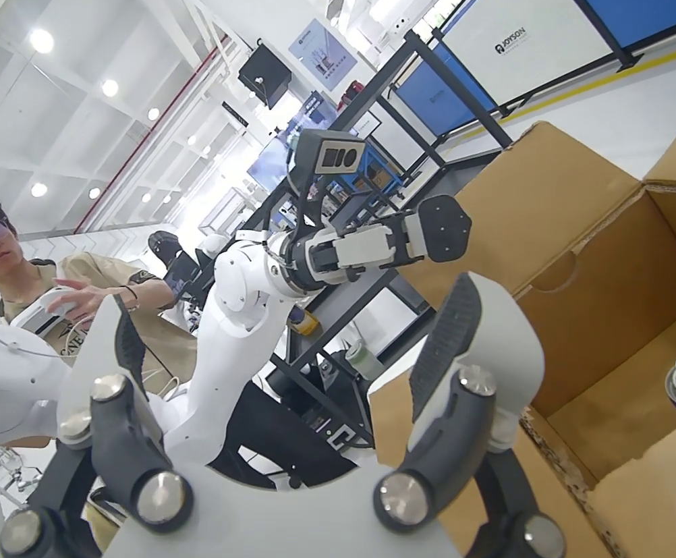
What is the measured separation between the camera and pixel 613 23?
205.5cm

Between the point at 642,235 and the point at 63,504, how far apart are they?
0.45m

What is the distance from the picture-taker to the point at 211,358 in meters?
0.42

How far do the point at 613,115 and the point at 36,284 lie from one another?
2873 millimetres

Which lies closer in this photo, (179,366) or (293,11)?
(179,366)

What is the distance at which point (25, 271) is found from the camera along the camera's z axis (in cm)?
78.5

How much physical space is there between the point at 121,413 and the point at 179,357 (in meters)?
0.91

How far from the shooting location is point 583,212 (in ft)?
1.11

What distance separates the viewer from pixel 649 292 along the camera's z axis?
0.35 meters

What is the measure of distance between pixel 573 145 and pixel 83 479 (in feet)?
1.43

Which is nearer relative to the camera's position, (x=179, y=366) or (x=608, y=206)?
(x=608, y=206)

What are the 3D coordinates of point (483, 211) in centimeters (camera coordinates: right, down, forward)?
(15.6, -6.9, 36.8)

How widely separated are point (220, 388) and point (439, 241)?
1.104 feet

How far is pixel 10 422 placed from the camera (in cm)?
34.0

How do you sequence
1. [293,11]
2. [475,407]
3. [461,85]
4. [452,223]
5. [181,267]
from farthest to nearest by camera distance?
1. [293,11]
2. [181,267]
3. [461,85]
4. [452,223]
5. [475,407]

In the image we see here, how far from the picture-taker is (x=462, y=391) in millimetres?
80

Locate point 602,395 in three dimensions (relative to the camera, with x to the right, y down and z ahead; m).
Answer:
(0.288, 0.129, 0.382)

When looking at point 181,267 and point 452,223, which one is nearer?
point 452,223

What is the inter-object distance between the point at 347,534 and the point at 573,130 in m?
2.79

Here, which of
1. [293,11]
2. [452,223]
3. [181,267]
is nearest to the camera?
[452,223]

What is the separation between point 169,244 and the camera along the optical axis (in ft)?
5.34

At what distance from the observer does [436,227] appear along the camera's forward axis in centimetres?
30.2

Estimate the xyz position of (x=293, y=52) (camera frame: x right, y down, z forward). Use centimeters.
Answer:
(-51.9, -263.3, 362.6)
